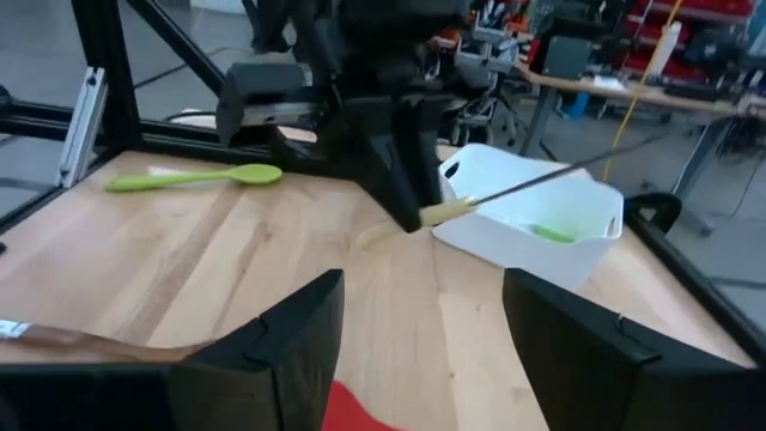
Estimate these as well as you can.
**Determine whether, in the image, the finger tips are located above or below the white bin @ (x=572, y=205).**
below

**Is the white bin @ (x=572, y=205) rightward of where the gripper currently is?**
yes

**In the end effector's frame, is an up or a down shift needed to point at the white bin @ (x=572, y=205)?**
down

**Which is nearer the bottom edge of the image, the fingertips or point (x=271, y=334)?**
point (x=271, y=334)

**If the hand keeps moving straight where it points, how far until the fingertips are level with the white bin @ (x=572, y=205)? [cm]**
36.4 cm

